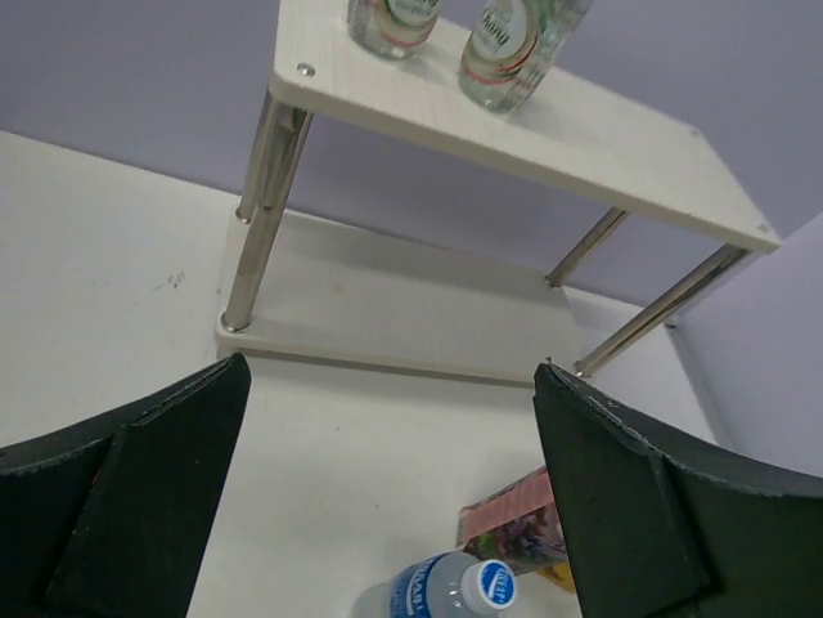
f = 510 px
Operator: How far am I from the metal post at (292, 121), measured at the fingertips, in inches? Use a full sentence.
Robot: The metal post at (292, 121) sits 10.1 inches from the gripper's fingertips.
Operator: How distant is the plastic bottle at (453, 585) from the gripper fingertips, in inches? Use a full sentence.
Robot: Right now, the plastic bottle at (453, 585) is 9.9 inches from the gripper tips.
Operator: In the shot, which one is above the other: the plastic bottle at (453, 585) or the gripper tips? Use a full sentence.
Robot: The gripper tips appear above the plastic bottle at (453, 585) in the shot.
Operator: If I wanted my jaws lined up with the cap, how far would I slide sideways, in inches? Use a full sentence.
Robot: For the fingers to line up with the cap, the hand should shift 2.3 inches right.
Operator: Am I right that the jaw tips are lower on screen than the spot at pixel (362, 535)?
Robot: No.
